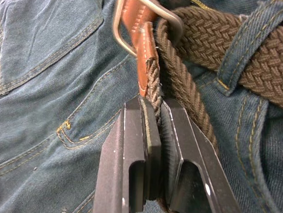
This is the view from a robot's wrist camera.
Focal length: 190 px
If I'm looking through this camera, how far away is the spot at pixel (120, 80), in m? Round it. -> 0.15 meters.
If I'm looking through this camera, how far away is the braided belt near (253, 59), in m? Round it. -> 0.10 meters.
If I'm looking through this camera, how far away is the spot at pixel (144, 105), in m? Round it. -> 0.08 meters.
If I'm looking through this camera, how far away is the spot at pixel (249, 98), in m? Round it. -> 0.10 meters.
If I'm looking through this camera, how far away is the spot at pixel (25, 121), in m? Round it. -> 0.19 meters.
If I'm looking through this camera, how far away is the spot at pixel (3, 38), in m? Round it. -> 0.25 meters.
